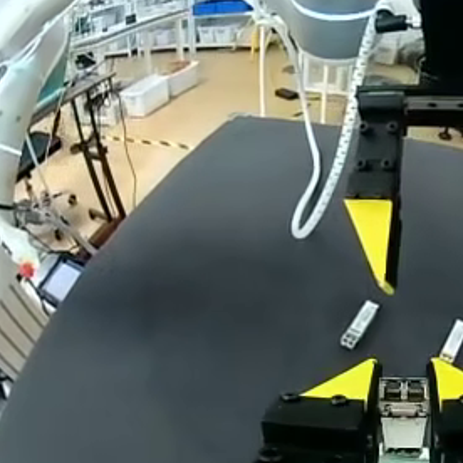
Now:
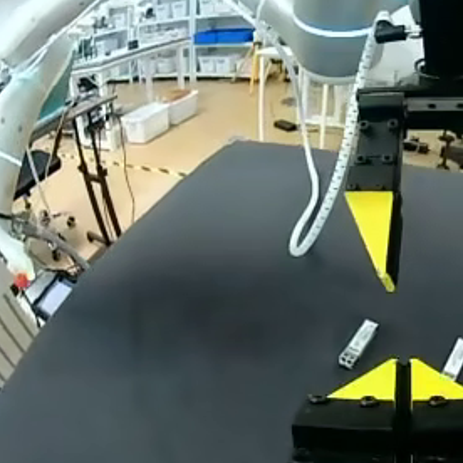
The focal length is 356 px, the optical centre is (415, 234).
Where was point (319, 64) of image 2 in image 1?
[319, 47]
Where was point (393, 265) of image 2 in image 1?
[392, 271]
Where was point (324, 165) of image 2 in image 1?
[325, 142]
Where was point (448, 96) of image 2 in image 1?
[449, 95]
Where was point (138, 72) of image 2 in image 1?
[137, 46]
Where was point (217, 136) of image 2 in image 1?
[218, 108]
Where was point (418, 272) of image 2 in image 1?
[419, 258]
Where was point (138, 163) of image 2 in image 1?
[138, 137]
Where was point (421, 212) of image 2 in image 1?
[422, 197]
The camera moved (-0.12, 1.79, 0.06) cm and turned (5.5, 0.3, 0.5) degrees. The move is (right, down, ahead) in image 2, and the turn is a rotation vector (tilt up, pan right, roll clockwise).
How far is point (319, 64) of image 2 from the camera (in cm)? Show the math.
In image 1: (319, 47)
Lens distortion: too large to triangulate
Depth by eye ~ 31.7 cm
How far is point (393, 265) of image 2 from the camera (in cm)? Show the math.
In image 1: (392, 271)
Lens distortion: small
Without the rotation = (392, 271) rotated by (-5.5, -0.3, -0.5) degrees = (390, 306)
Parallax in y = 306 - 265 = 41 px
Pixels from centre = 306 - 234 = 72 px
Depth = (focal length * move down - pixels from centre * move ahead) / parallax = (356 * 1.79 - 72 * 0.06) / 41 = (637.24 - 4.32) / 41 = 632.92 / 41 = 15.4 cm
